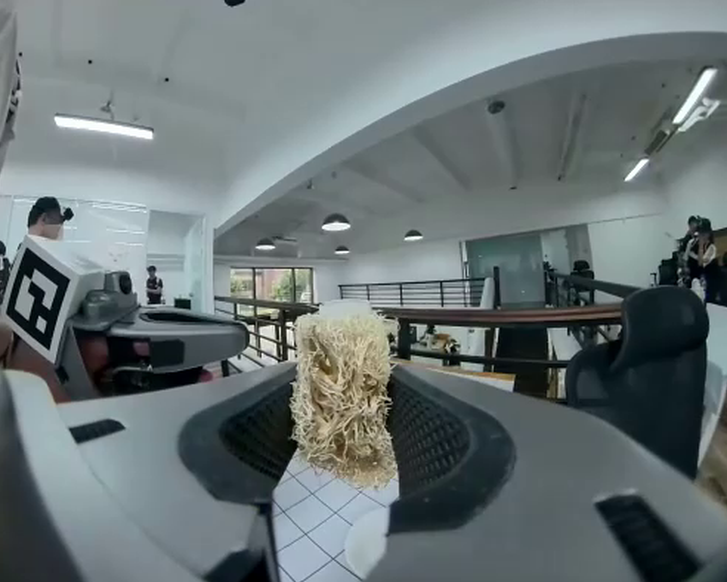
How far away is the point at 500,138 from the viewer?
3.186 meters

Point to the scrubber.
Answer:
[343,390]

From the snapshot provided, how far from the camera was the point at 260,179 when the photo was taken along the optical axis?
6.964ft

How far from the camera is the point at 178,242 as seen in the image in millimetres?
3003

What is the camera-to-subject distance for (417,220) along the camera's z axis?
6.743 metres

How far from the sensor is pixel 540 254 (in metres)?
5.328

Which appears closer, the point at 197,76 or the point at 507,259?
the point at 197,76

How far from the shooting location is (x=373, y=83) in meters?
1.108

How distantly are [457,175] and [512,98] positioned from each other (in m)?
2.580

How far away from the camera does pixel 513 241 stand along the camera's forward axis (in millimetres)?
5705

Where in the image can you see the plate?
(368, 544)

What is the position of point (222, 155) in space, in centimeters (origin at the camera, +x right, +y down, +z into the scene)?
(-247.0, -230.7, 302.8)

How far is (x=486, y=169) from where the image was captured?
172.75 inches

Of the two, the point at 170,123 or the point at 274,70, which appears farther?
the point at 170,123

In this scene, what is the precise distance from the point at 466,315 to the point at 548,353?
5073 millimetres

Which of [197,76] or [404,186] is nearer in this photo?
[197,76]

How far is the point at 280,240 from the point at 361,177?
10.000 feet

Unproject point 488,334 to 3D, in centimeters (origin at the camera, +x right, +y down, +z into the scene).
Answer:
(284.3, 104.5, 480.0)

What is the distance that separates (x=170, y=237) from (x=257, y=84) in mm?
2717
